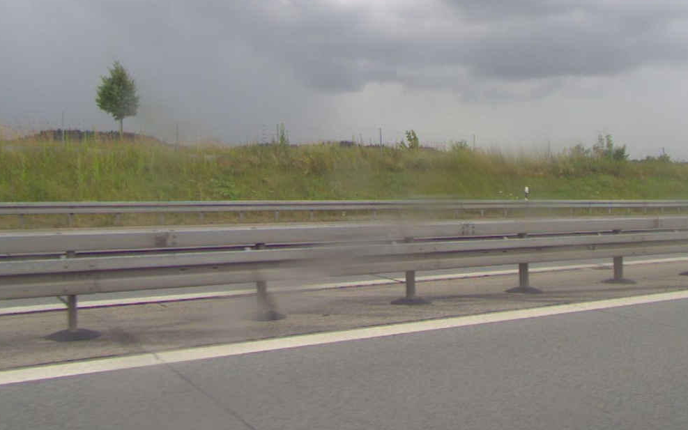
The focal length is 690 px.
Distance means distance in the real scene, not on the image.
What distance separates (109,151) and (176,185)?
271cm

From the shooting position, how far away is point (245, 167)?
84.5 ft

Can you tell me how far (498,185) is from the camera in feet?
104

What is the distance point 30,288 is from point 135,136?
19733 millimetres

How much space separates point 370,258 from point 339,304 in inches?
25.3

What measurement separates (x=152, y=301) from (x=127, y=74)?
928 inches

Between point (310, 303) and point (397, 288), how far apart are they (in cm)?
168

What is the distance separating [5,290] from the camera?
5.71 m

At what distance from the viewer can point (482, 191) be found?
29.7m

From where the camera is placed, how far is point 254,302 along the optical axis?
810 centimetres

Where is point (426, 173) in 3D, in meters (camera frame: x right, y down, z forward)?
(3.54, -1.77, 29.97)

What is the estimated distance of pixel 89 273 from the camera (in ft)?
20.1

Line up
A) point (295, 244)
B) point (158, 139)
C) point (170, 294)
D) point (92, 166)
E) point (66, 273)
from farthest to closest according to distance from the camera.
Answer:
point (158, 139) → point (92, 166) → point (170, 294) → point (295, 244) → point (66, 273)

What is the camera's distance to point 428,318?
22.9 feet

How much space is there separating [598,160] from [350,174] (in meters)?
16.8

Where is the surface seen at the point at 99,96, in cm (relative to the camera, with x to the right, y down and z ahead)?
(-1083, -503, 2956)

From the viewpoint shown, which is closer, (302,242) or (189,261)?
(189,261)

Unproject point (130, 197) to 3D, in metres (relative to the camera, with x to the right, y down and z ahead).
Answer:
(-6.34, -0.49, 20.09)

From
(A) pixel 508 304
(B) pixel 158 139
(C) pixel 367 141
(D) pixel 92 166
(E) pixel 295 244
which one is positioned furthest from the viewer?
(C) pixel 367 141

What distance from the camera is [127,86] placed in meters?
30.1

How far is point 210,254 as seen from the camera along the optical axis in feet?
22.0

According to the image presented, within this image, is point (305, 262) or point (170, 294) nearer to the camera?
point (305, 262)

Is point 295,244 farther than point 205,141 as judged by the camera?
No
